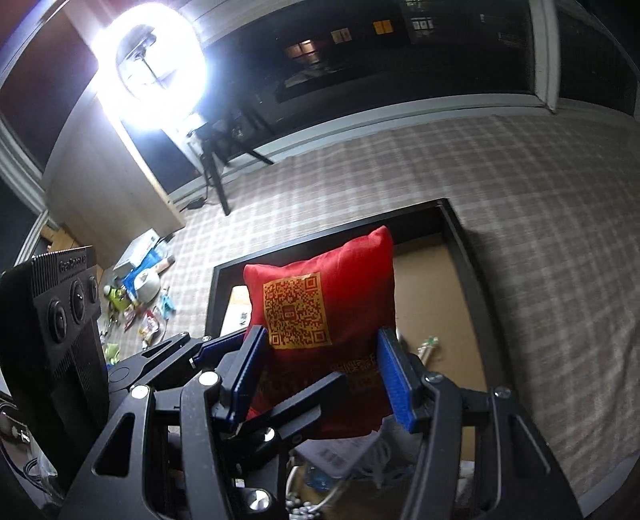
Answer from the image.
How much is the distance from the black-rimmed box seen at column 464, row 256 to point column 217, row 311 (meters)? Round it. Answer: The distance is about 0.30 m.
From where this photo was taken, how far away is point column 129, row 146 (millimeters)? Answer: 362 mm, roughly.
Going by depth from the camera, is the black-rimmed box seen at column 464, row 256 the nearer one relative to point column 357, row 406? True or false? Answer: false
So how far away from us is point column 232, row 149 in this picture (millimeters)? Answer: About 516 mm from the camera.
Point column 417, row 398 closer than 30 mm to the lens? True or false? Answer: false
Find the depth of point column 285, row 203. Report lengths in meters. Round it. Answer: I'd say 0.41 m.
